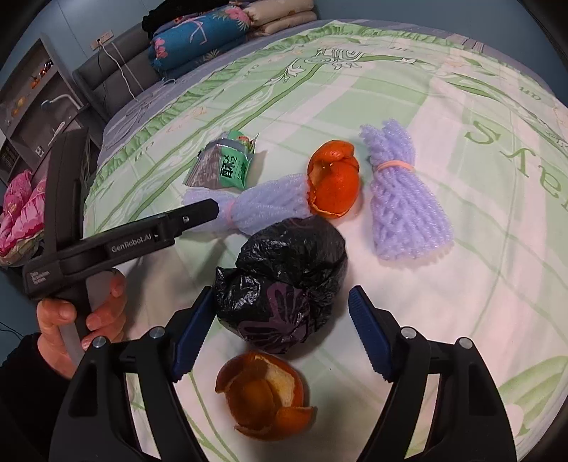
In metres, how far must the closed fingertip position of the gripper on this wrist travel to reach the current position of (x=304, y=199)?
0.063

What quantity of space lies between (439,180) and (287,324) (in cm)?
17.9

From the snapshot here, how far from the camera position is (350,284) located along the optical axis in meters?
0.142

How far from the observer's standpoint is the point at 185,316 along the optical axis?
0.279 feet

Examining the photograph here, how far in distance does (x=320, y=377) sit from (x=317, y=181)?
0.459 feet

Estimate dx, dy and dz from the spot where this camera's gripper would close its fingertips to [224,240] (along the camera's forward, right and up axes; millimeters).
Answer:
(66, -56, 28)

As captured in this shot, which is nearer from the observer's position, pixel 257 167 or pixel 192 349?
pixel 192 349

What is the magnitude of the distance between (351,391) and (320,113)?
0.306 m

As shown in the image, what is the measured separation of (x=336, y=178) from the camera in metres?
0.154

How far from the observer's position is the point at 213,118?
366 millimetres

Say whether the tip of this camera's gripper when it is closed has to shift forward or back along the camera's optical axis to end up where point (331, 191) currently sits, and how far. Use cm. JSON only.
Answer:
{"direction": "forward", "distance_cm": 2.7}

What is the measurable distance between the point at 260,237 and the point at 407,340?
0.278 feet

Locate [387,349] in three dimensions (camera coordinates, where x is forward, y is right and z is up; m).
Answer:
(0.066, 0.039, -0.044)

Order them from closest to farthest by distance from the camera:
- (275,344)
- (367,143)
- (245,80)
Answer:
(275,344) < (367,143) < (245,80)

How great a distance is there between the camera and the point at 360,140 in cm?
21.5

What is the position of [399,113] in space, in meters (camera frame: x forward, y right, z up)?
(0.220, 0.146, 0.148)

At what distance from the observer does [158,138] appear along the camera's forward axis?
16.67 inches

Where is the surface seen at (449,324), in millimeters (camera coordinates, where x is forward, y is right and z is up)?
(104, 111, -63)

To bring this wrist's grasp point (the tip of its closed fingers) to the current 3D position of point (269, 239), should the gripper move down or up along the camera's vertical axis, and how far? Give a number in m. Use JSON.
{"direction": "up", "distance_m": 0.032}

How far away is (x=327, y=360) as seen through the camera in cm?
11.9

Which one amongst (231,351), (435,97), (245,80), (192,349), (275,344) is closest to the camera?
(192,349)

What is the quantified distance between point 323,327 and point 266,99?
0.368m

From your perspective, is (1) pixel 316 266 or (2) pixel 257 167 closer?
(1) pixel 316 266

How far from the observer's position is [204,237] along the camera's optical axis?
8.05 inches

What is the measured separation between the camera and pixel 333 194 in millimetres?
156

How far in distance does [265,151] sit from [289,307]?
0.673ft
